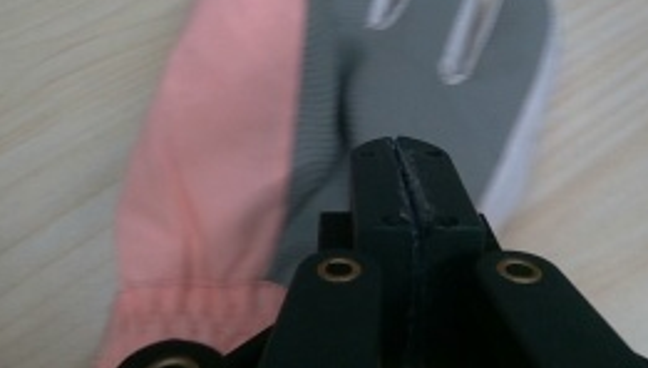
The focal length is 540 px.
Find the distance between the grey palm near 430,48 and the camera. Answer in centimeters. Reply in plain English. 16.1 cm from the camera.
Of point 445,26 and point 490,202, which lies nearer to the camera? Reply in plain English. Point 490,202 is closer.
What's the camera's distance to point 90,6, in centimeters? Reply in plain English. Roughly 20.1 cm from the viewpoint.
